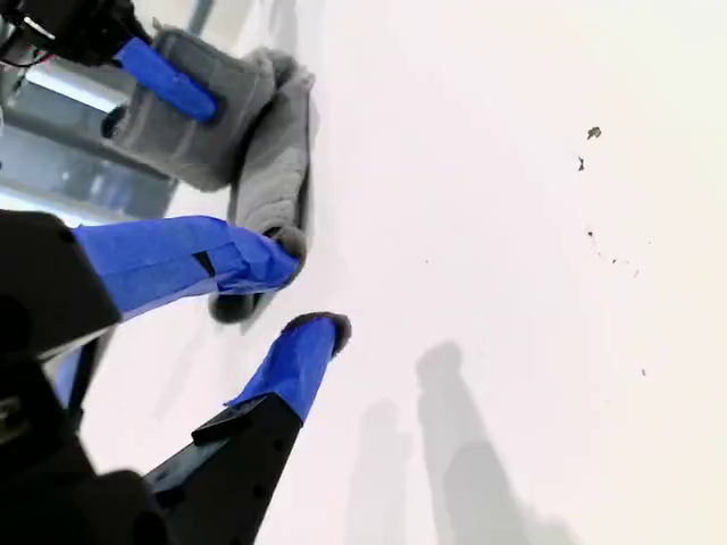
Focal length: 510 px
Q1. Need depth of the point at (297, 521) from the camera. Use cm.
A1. 18

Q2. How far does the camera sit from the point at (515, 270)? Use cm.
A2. 14

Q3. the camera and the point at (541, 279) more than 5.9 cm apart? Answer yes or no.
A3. yes

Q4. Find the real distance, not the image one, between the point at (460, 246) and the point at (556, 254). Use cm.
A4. 4

